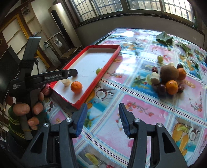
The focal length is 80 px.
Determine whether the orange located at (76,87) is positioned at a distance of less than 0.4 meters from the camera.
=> Yes.
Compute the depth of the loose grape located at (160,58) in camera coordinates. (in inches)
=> 8.1 inches.
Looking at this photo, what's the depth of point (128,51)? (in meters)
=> 0.305 meters.
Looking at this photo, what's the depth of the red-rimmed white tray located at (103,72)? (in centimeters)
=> 24.5 centimeters.
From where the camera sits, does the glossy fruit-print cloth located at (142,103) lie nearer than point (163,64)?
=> Yes.
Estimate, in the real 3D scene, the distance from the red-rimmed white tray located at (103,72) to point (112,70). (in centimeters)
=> 3.6 centimeters.
